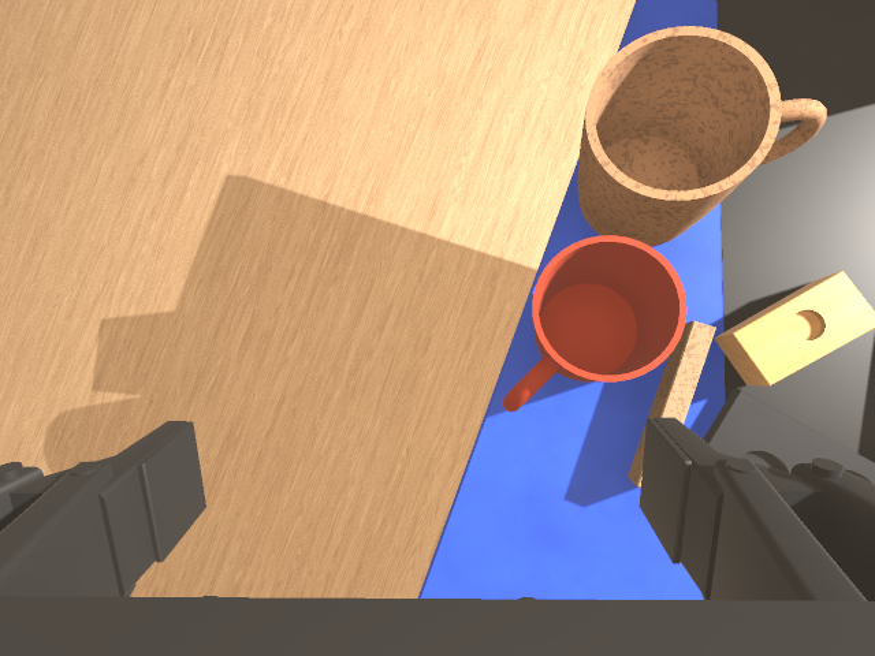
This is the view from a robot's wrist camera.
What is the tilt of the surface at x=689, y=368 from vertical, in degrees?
90°

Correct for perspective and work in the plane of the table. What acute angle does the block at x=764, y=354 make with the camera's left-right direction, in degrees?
30°

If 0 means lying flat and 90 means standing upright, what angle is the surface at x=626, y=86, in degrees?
89°

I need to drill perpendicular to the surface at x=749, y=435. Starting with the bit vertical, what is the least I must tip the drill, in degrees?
0°

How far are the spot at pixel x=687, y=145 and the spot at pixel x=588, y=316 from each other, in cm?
12.7 cm

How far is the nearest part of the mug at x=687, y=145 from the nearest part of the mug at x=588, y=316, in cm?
2.4 cm

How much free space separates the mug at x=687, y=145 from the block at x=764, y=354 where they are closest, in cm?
6.5 cm

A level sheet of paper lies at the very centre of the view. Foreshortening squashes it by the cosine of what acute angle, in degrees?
13°

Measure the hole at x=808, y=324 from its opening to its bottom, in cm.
0.5 cm

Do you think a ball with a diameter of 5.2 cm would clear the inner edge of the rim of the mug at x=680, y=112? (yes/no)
Yes

